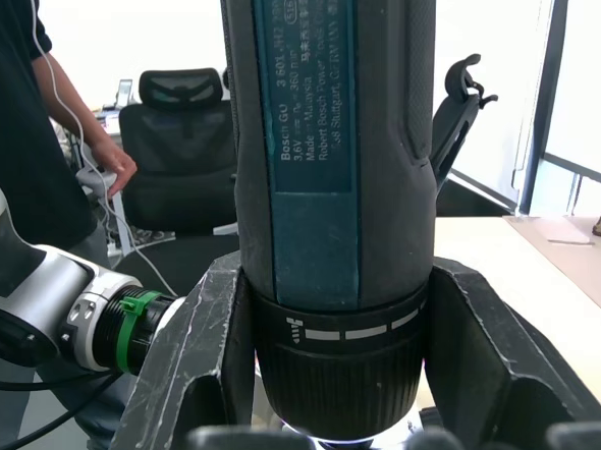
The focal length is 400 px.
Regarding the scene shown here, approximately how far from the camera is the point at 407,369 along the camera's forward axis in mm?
80

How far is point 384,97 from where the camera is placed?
6.0 centimetres

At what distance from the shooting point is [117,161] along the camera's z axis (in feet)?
2.53

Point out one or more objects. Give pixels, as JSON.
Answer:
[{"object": "person", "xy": [21, 109]}]

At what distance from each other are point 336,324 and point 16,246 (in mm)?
259

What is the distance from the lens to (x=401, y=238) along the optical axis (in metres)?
0.07

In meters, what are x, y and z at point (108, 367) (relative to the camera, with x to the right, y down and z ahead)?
(-0.125, 0.092, 0.262)

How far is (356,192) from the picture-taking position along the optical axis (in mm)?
63

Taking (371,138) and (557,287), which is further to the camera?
(557,287)

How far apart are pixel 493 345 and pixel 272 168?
43 mm

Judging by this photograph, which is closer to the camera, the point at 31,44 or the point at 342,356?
the point at 342,356

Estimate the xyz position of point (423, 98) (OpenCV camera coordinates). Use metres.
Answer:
(0.020, -0.020, 0.063)

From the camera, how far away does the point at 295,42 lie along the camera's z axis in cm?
5.8

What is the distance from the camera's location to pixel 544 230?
588 mm

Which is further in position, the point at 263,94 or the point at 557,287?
the point at 557,287

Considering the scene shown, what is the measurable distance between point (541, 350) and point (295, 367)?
0.04 meters

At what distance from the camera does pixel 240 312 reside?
0.07m

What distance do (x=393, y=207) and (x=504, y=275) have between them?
46.8 cm
